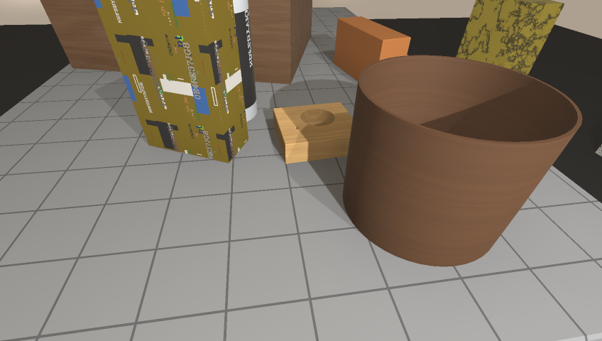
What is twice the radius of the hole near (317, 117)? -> ~1.3 in.
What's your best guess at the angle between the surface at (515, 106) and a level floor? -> ~90°.
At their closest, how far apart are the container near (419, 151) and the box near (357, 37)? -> ~5.4 in.
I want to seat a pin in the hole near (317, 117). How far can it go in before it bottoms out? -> ~0.6 in.
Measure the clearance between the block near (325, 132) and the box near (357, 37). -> ~3.3 in.
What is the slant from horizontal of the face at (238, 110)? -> ~90°.
